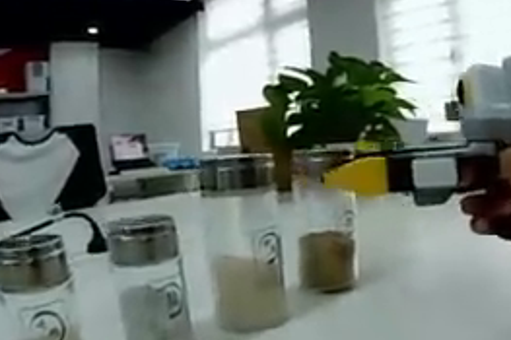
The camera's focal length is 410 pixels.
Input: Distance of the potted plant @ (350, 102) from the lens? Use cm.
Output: Maybe 94.5 centimetres.
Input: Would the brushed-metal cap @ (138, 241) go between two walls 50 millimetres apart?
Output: yes
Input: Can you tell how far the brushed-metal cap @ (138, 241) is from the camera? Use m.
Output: 0.217 metres or so.
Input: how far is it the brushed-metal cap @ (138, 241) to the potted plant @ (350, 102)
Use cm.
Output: Just about 80.5 centimetres.
